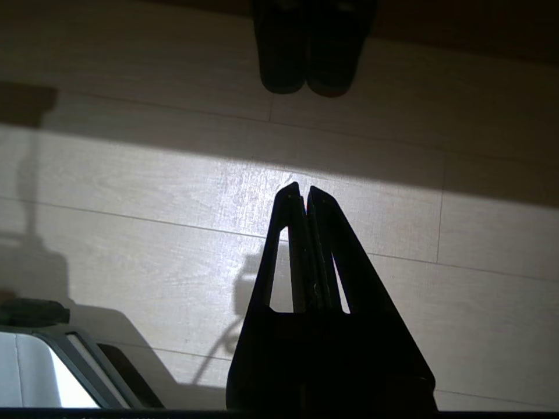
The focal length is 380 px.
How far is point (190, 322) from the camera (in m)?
0.584
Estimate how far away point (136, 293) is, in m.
0.588
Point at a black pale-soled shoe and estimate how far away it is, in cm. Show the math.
Position in the image: (280, 19)
Endpoints: (257, 47), (307, 46)
Span in pixels = √((307 − 257)² + (47 − 46)²) = 50 px
Physical span ≈ 8.5 cm
Depth = focal length × physical span / span in pixels = 380 × 8.5 / 50 = 64.6 cm
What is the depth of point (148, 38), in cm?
65.0
